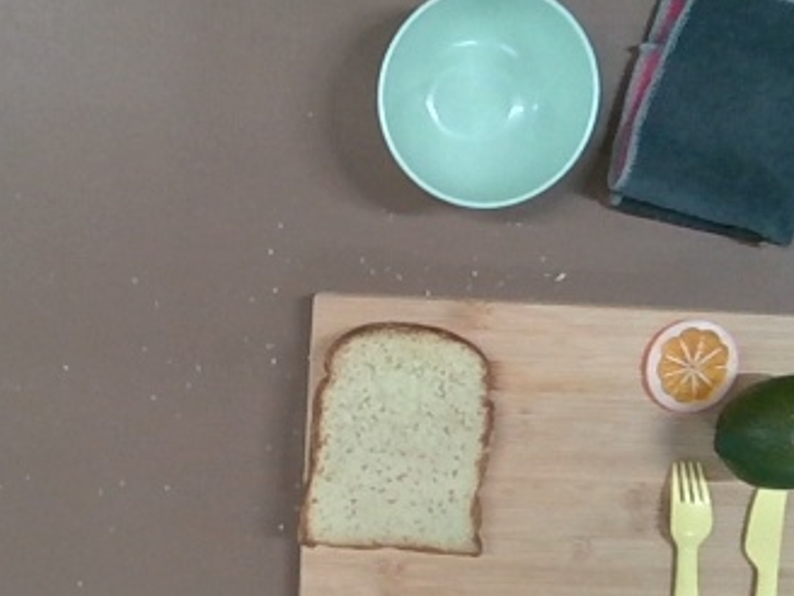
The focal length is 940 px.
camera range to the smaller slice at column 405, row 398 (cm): 57.7
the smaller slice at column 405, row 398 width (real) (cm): 10.8
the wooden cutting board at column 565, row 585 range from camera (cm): 60.1
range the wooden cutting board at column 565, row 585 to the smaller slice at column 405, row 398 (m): 0.163
